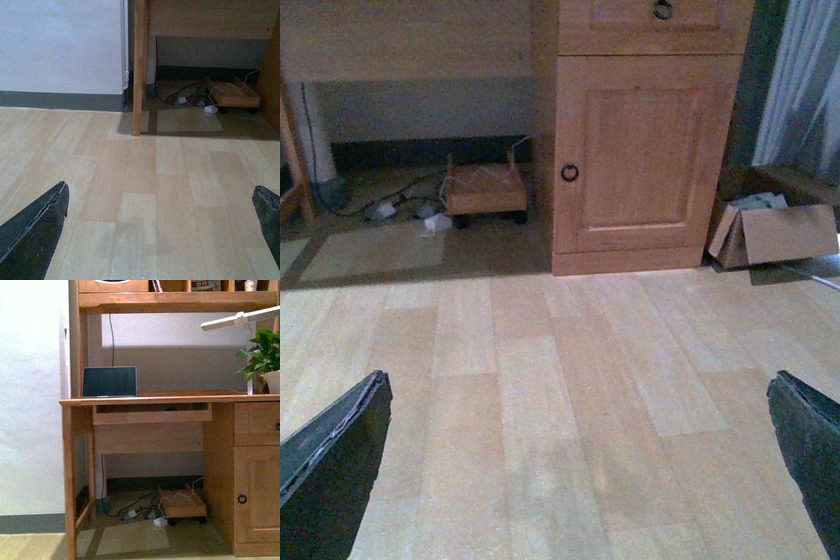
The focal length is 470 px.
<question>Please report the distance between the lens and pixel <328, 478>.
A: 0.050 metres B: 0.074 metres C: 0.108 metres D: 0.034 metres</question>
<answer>B</answer>
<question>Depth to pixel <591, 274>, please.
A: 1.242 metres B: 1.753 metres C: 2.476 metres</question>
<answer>A</answer>
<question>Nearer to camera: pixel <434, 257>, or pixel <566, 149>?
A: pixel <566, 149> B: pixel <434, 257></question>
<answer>A</answer>
